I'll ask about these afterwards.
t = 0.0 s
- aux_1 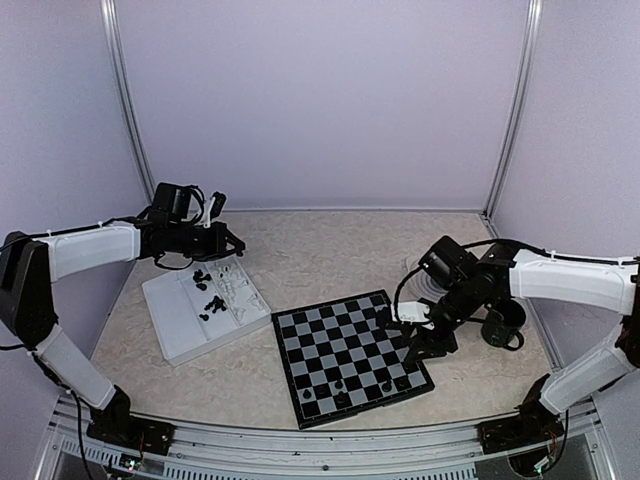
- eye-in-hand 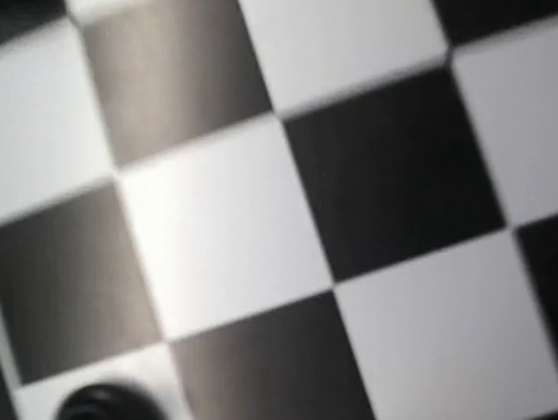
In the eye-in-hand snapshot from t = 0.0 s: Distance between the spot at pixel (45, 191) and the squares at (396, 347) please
about 71 mm
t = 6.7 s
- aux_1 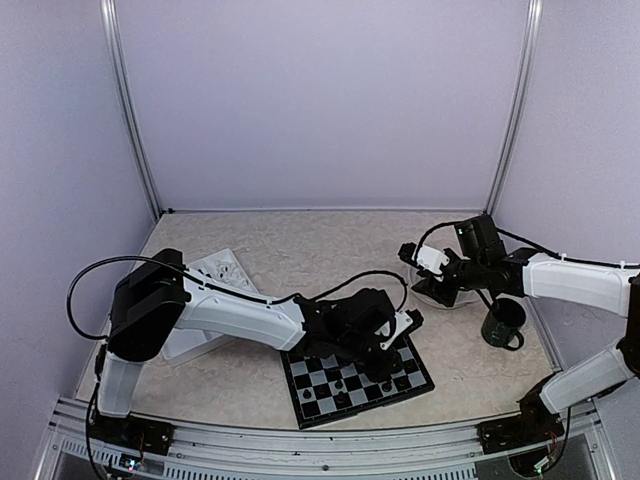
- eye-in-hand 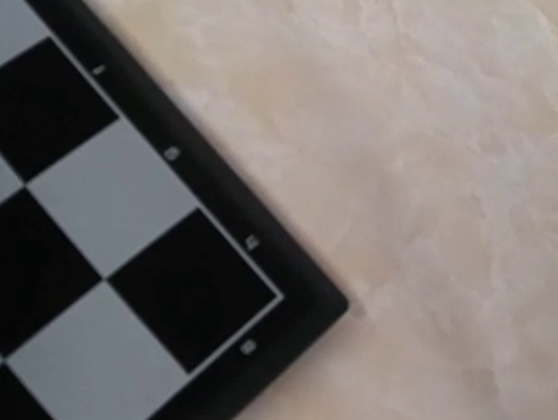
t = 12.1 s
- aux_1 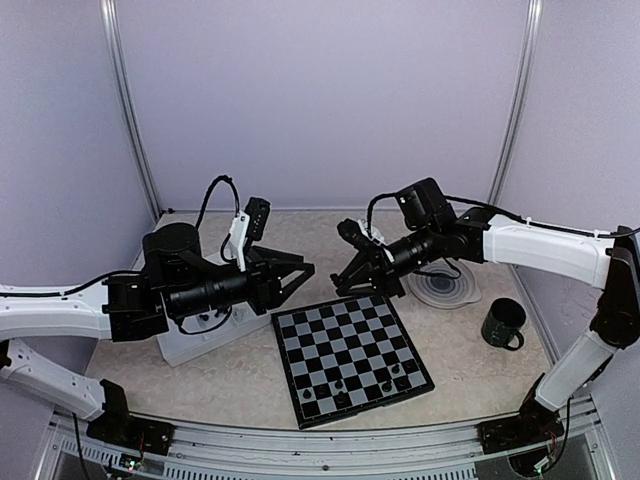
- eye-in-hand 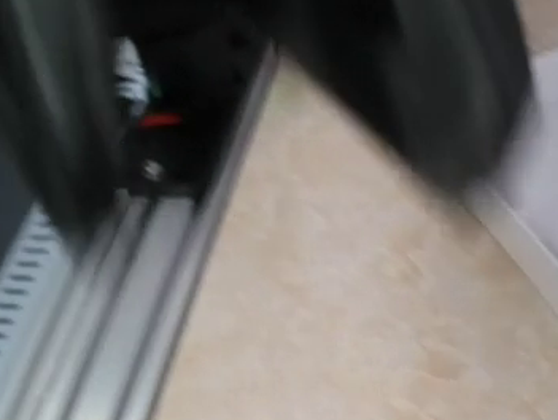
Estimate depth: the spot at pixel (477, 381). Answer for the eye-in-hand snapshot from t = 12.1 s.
about 372 mm
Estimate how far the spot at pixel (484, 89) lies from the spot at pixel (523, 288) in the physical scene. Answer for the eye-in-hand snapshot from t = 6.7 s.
about 72 mm
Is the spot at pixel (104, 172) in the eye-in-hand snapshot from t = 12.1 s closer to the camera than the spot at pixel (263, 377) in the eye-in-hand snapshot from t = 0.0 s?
yep
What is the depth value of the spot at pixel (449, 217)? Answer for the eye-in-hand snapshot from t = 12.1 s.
about 444 mm
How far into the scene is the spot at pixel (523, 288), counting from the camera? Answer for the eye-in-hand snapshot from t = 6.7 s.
about 251 mm
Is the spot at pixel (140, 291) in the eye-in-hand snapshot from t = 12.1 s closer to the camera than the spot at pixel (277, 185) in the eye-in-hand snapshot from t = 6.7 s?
nope
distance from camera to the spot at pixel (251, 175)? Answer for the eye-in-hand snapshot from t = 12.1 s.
about 511 mm
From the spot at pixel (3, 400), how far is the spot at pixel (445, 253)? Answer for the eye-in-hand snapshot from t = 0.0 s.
about 86 mm
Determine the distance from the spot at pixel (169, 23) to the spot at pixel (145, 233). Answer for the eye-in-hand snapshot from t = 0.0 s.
about 39 mm
